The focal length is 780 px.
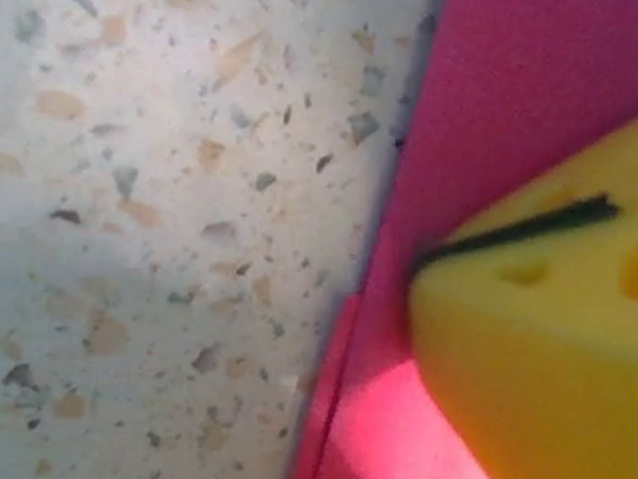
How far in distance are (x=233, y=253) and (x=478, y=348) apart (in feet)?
0.08

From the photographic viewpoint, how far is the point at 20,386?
0.215 ft

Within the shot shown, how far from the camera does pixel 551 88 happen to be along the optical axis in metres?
0.08

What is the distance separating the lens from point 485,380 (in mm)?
70

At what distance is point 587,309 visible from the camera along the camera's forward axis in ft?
0.19

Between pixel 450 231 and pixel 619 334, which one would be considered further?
pixel 450 231

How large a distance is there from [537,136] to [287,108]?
0.096 ft

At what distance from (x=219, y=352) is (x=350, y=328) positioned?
0.01 m

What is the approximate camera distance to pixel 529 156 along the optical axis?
8.4 centimetres

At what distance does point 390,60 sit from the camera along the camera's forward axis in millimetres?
76

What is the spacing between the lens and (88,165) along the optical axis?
6.4cm

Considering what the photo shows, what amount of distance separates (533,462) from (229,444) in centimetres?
3.0

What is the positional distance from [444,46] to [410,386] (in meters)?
0.04

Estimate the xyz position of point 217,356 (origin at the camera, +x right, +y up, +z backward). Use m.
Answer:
(-0.010, -0.011, -0.074)

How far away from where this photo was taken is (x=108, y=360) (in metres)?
0.07

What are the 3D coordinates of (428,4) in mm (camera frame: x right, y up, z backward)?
(11, 23, -77)

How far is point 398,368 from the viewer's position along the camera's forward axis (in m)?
0.09

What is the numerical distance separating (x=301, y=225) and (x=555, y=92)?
0.105ft

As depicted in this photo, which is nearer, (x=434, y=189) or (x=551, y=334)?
(x=551, y=334)

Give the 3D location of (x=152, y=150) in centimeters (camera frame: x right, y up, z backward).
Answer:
(-1.4, 0.7, -6.6)
